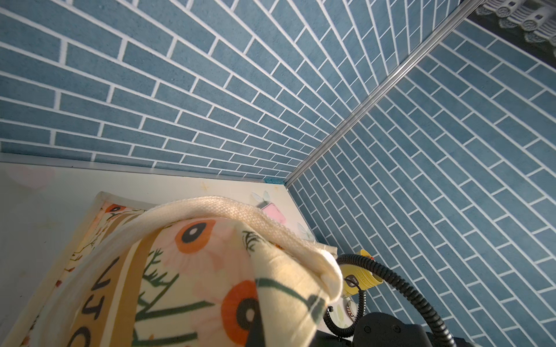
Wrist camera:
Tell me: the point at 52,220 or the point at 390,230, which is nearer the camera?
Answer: the point at 52,220
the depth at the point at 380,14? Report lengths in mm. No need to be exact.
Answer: roughly 482 mm
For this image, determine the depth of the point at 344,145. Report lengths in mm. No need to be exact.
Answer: roughly 821 mm
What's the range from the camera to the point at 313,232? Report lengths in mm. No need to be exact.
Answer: roughly 905 mm
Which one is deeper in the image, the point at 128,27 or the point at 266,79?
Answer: the point at 266,79
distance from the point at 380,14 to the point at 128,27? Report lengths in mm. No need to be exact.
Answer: roughly 548 mm
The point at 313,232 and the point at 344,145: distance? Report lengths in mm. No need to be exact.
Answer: roughly 389 mm
